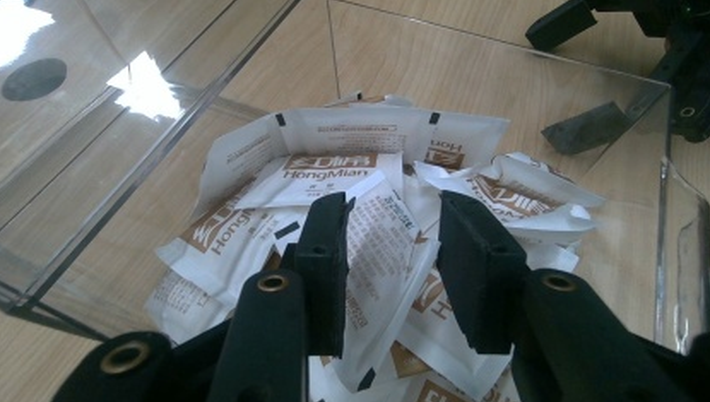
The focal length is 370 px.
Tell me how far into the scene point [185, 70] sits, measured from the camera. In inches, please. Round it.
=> Maybe 11in.
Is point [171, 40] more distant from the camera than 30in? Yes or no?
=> no
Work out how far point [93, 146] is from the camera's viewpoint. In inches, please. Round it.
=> 10in from the camera.
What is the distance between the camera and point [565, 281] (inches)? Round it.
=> 3in.
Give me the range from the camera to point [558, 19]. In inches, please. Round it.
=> I'd estimate 10in.
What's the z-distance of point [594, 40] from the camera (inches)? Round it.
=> That's 11in.
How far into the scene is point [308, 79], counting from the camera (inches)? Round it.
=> Close to 11in.
